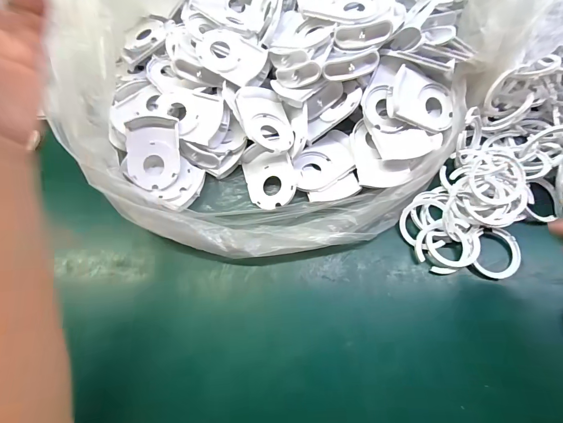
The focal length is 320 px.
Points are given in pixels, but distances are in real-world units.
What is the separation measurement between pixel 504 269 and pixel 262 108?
0.30 meters

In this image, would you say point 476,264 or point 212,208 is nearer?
point 476,264

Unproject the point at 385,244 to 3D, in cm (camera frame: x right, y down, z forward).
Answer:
(11.1, 3.5, 34.4)

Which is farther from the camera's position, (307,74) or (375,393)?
(307,74)

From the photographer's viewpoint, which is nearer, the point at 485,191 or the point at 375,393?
the point at 375,393

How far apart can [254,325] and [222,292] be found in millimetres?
47

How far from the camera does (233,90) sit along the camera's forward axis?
368 mm

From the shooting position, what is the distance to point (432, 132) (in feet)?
1.16

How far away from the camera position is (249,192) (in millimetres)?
371

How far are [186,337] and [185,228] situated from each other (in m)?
0.11

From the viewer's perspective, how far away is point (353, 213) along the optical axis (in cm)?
32.8

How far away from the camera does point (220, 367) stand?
0.31 m

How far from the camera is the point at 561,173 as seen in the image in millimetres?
324

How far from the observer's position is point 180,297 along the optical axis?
1.089 ft

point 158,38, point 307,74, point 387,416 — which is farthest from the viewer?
point 158,38

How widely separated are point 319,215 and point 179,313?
0.582 feet

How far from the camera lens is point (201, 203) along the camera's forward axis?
1.235 feet

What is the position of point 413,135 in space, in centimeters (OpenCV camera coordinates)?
(14.3, -8.3, 34.9)

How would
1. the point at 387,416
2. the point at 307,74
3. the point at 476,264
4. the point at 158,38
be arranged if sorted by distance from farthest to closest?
1. the point at 158,38
2. the point at 307,74
3. the point at 476,264
4. the point at 387,416

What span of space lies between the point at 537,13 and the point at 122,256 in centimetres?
48.4

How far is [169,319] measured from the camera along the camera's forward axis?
1.063 ft

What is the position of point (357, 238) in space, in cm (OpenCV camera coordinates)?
(7.7, 2.7, 32.4)

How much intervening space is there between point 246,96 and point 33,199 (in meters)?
0.23
